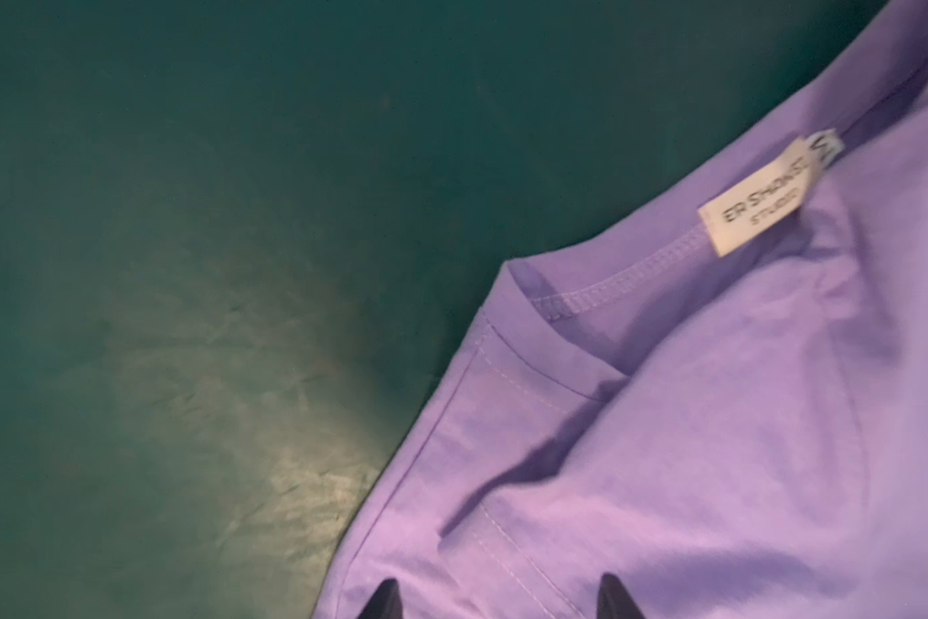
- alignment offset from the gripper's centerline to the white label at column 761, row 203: 8.4 cm right, then 5.8 cm up
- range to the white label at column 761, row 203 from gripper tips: 12.9 cm
